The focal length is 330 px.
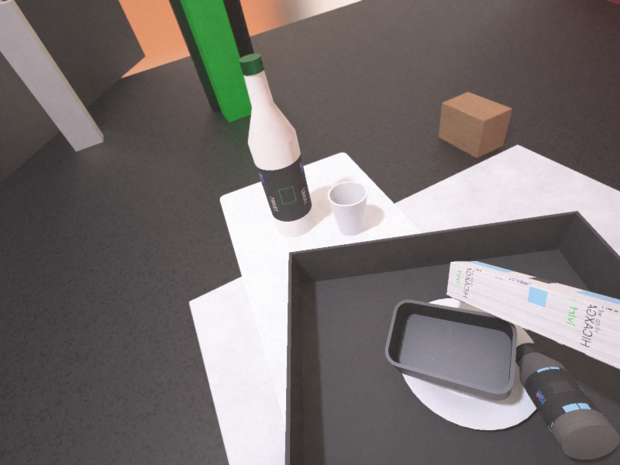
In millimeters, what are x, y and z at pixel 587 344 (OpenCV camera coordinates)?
(220, 89, 265)

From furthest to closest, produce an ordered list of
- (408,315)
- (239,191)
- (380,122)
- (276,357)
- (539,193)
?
(380,122)
(239,191)
(539,193)
(276,357)
(408,315)

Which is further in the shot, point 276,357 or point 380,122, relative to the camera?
point 380,122

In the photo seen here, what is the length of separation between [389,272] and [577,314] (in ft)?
0.882

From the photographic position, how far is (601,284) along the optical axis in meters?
0.423

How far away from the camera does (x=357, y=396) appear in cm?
40.3

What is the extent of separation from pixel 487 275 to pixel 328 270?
23.0cm

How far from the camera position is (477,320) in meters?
0.370

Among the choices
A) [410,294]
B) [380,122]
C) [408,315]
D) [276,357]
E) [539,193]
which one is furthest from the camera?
[380,122]

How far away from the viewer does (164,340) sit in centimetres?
125.8

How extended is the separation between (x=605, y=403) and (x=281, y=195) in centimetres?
47.7

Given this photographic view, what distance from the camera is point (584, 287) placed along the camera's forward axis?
1.479ft

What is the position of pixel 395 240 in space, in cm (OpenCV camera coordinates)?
(12.2, 1.2, 47.6)

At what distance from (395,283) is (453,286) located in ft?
0.398

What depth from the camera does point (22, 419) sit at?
1133 millimetres

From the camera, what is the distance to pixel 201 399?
1.076m

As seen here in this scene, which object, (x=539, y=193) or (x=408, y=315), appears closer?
(x=408, y=315)

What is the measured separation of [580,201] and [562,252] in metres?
0.140

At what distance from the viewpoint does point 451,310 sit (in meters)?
0.370

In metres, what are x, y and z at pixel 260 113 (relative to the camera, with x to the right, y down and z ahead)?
(-0.070, -0.169, 0.475)

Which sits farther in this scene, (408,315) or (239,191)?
(239,191)

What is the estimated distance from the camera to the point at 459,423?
351 mm
